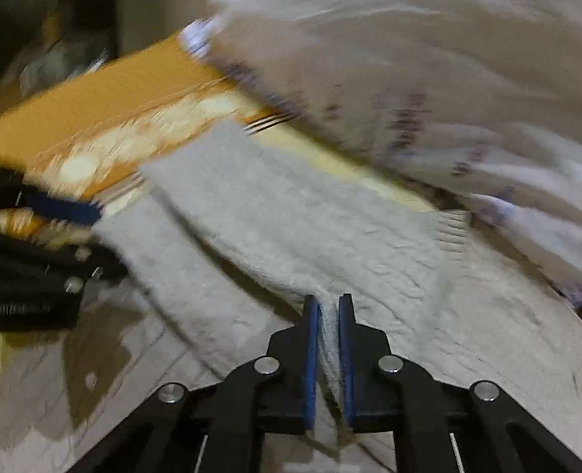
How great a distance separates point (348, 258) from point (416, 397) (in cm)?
10.2

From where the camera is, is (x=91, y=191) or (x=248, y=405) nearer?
(x=248, y=405)

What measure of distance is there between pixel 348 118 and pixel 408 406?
217 mm

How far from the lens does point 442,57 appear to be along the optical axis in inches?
6.15

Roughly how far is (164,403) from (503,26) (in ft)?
0.752

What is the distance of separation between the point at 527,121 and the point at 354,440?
207mm

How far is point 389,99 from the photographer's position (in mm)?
199

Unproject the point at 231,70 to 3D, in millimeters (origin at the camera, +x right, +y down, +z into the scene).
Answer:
(-66, -171, 289)

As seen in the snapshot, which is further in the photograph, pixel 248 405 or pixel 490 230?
pixel 490 230

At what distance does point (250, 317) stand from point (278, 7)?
226mm

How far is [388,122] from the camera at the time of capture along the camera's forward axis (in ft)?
0.697

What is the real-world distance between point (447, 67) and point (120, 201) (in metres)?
0.221

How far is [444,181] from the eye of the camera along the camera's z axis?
207 mm

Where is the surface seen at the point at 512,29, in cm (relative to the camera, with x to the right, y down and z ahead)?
(12.3, -12.1, 11.6)

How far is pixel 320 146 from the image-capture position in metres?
0.247

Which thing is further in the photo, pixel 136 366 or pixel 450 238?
pixel 450 238

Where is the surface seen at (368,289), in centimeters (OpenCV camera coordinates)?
(3.8, 2.7, 15.2)

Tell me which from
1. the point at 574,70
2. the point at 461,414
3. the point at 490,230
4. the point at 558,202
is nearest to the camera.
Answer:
the point at 461,414

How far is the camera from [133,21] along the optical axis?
0.555m

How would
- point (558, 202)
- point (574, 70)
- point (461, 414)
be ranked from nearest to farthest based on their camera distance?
point (461, 414) < point (574, 70) < point (558, 202)

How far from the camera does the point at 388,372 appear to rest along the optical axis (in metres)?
0.075

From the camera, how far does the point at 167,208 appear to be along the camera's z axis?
170 mm

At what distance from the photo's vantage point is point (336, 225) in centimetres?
17.5
